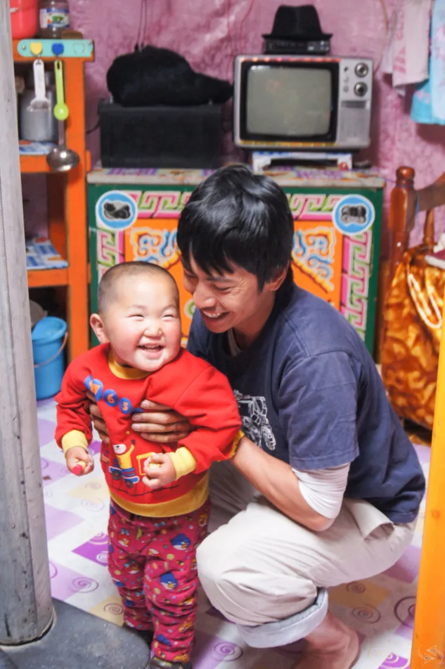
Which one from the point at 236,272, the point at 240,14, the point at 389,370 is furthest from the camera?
the point at 240,14

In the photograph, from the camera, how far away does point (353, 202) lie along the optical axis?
2.70 m

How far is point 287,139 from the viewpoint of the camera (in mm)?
2797

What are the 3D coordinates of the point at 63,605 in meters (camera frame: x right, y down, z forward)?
(-0.30, 0.52, 1.49)

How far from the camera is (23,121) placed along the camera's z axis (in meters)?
2.73

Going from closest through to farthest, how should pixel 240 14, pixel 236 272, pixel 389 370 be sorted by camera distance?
pixel 236 272
pixel 389 370
pixel 240 14

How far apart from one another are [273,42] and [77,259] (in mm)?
1022

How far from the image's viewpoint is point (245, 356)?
1.39 m

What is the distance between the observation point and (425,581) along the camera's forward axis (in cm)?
106

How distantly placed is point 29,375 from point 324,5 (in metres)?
2.33

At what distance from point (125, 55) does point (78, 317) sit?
3.07 ft

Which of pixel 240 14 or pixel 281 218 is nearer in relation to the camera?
pixel 281 218

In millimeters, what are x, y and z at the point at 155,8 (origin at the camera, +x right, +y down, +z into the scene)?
(-257, -1245, 2994)

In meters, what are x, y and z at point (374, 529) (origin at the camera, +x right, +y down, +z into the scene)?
(0.27, 0.35, 1.42)

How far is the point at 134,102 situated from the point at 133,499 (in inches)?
69.9

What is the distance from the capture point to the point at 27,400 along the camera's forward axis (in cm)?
128

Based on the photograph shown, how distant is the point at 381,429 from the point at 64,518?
99cm

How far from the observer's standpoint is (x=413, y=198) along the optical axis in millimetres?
2330

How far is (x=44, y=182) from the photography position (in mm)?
3078

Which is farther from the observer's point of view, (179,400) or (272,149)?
(272,149)

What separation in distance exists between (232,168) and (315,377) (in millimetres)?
371

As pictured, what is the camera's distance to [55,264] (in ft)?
8.96

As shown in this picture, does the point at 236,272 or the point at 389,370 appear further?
the point at 389,370
